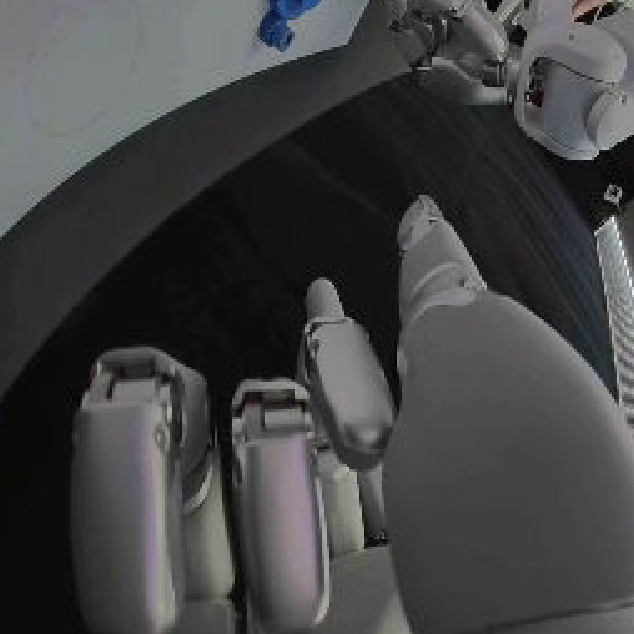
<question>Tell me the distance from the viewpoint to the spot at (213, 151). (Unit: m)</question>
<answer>0.309 m or so.</answer>
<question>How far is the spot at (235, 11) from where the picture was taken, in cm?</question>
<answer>19.2 cm from the camera.</answer>
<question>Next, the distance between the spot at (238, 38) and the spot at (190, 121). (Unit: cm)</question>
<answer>Around 6.4 cm, point to point.</answer>
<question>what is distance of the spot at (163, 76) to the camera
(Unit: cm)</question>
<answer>Depth: 18.4 cm.</answer>
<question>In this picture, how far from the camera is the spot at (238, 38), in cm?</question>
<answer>About 21.6 cm.</answer>
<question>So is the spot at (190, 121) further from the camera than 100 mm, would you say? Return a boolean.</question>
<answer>true</answer>
